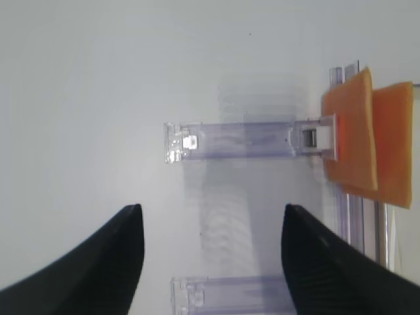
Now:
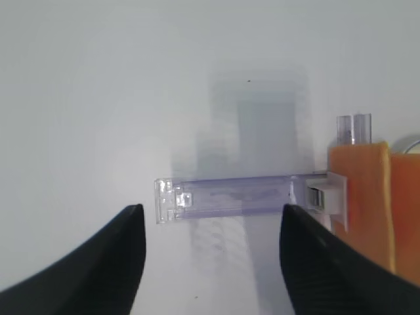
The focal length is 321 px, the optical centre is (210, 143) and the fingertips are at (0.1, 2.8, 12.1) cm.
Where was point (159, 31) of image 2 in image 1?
out of view
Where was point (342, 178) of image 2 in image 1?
[332, 116]
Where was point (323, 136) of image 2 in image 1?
[317, 89]
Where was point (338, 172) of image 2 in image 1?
[329, 113]
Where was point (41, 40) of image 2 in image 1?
out of view
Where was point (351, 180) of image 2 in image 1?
[339, 115]
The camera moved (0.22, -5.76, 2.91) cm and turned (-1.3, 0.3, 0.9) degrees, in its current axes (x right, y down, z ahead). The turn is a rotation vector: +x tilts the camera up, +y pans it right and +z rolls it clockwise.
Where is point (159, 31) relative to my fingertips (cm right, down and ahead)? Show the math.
Same point in image 1: out of view, so can't triangulate
Depth ≈ 28.2 cm
Right of the camera = (x - centre x) × depth / focal length = (159 - 210) × 28.2 / 321 = -4.5 cm
Down from the camera = (y - centre y) × depth / focal length = (31 - 143) × 28.2 / 321 = -9.8 cm
From the fingertips = (right, down, depth) - fingertips = (-4.5, -9.8, 28.2) - (0.1, 2.8, 12.1) = (-4.6, -12.6, 16.1) cm
Would the fingertips close on that exact spot? no
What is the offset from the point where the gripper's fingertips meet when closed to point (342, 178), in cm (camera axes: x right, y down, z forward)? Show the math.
Same point in image 1: (332, 116)
Lens distortion: small
Corrected for the turn = (332, 116) rotated by (1.3, -0.3, -0.9) degrees = (330, 107)
Parallax in y = 107 - 178 = -71 px
Pixels from centre = 107 - 143 = -36 px
Depth = (focal length × move down - pixels from centre × move ahead) / parallax = (321 × (-5.76) - (-36) × 2.91) / (-71) = (-1848.96 - (-104.76)) / (-71) = -1744.2 / (-71) = 24.6 cm
Right of the camera = (x - centre x) × depth / focal length = (342 - 210) × 24.6 / 321 = 10.1 cm
Down from the camera = (y - centre y) × depth / focal length = (178 - 143) × 24.6 / 321 = 2.7 cm
From the fingertips = (right, down, depth) - fingertips = (10.1, 2.7, 24.6) - (0.1, 2.8, 12.1) = (10.0, -0.1, 12.5) cm
Would the fingertips close on that exact spot? no
